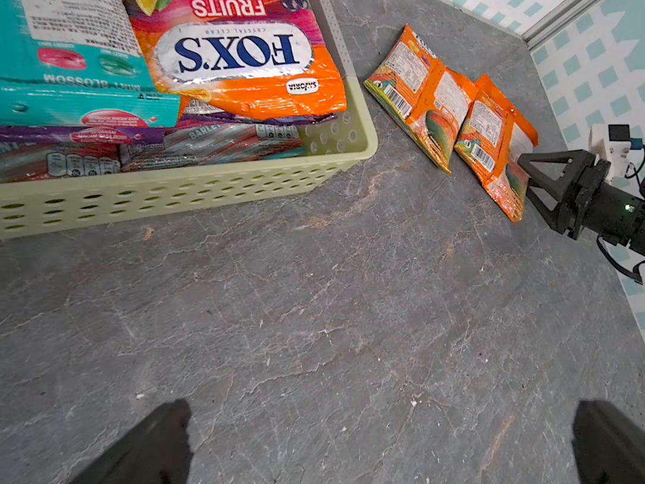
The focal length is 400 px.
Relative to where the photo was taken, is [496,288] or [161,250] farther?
[496,288]

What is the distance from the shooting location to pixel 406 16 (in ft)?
1.721

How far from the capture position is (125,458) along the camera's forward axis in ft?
0.277

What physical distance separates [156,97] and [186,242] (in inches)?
3.90

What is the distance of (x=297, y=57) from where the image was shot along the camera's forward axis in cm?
26.9

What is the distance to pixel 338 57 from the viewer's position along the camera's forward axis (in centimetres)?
29.9

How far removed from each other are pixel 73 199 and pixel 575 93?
866 mm

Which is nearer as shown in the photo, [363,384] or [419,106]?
[363,384]

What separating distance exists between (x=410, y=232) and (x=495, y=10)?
557 mm

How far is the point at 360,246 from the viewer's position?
1.201 feet

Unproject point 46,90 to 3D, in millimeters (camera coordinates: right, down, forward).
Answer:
(-123, -65, 194)

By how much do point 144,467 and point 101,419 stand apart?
0.178 meters

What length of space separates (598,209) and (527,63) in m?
0.405

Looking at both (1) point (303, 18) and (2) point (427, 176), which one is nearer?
(1) point (303, 18)

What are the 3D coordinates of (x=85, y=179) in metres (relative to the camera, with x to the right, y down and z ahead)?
(-0.103, -0.027, 0.191)

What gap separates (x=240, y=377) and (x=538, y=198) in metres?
0.461

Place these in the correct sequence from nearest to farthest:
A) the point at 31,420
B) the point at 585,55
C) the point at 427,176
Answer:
1. the point at 31,420
2. the point at 427,176
3. the point at 585,55

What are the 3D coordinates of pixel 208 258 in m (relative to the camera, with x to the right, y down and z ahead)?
(-0.076, 0.009, 0.293)

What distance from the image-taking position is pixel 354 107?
293 millimetres

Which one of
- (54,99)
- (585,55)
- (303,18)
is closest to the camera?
(54,99)

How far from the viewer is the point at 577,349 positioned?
499 millimetres

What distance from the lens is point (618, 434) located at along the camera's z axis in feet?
0.251

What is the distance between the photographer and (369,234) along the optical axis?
1.230 feet
